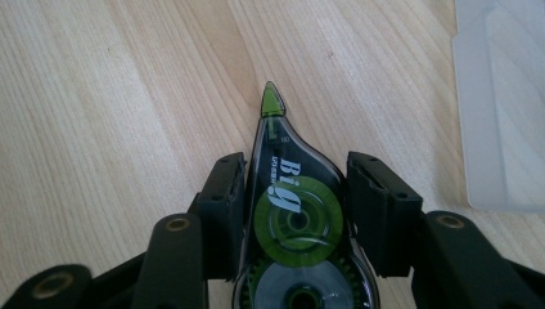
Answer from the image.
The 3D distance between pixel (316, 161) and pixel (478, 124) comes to 0.078 m.
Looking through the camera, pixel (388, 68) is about 0.118 m away.
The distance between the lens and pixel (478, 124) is 0.114 m.
